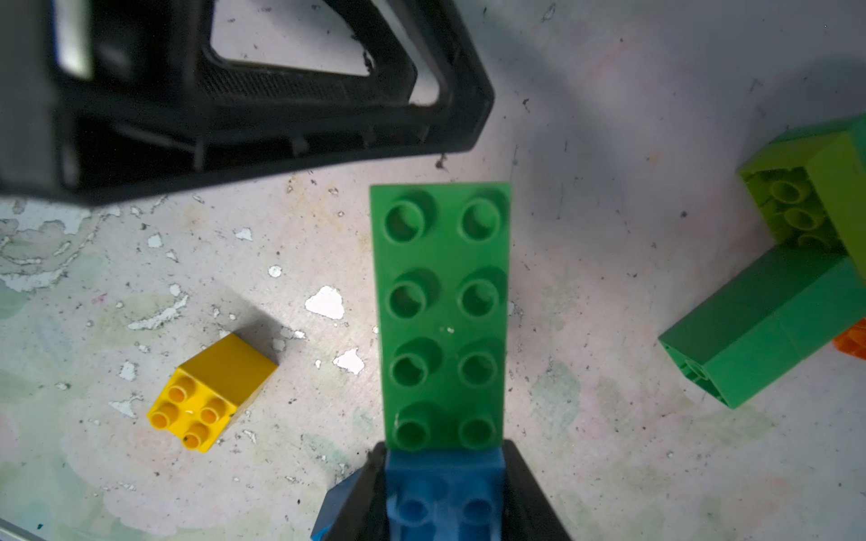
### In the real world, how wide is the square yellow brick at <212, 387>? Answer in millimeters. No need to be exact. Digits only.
32

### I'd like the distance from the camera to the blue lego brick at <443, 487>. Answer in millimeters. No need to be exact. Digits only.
77

